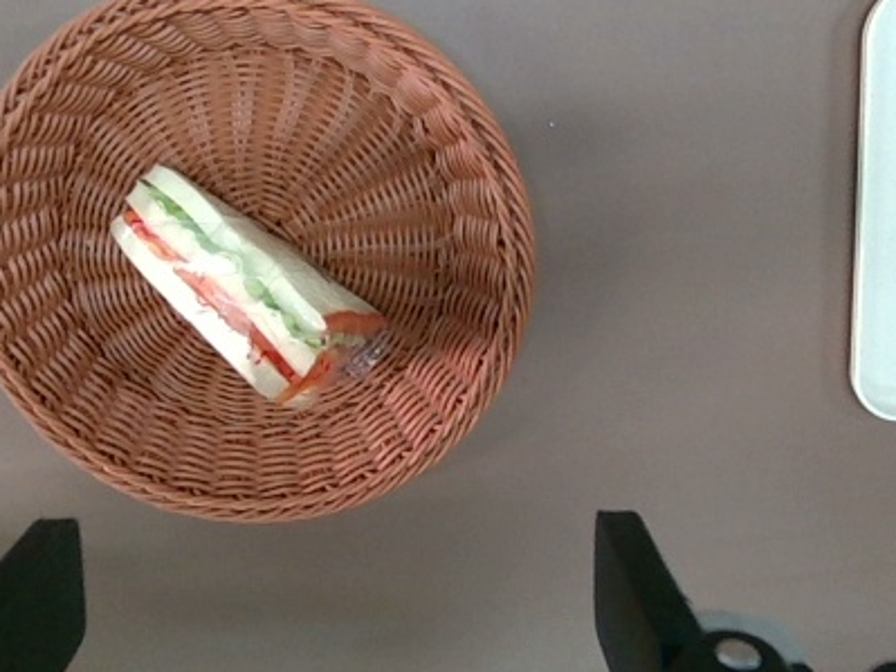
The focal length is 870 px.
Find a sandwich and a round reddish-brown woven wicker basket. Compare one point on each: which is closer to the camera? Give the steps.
Sandwich: pixel (284, 324), depth ~ 39.0 cm
Round reddish-brown woven wicker basket: pixel (284, 93), depth ~ 47.0 cm
Compare the depths: 39.0 < 47.0
Closer to the camera: sandwich
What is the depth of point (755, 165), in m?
0.499
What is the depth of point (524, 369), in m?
0.527
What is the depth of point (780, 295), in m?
0.518
